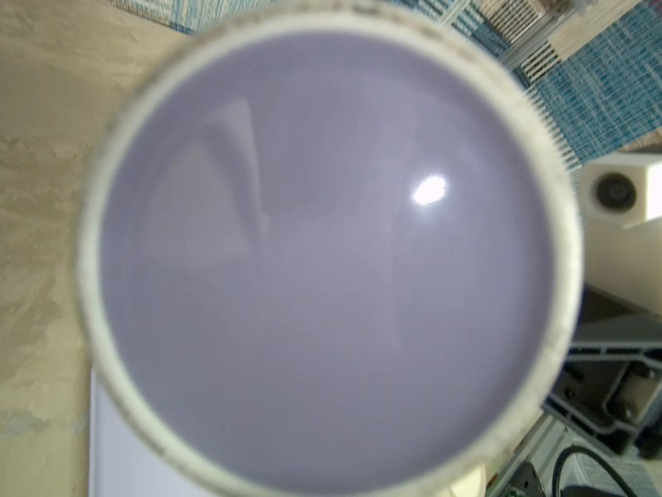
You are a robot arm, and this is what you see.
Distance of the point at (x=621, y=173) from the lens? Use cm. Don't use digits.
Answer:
fifteen centimetres
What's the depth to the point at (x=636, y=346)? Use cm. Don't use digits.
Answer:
thirteen centimetres
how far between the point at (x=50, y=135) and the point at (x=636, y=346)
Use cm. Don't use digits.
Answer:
forty-six centimetres
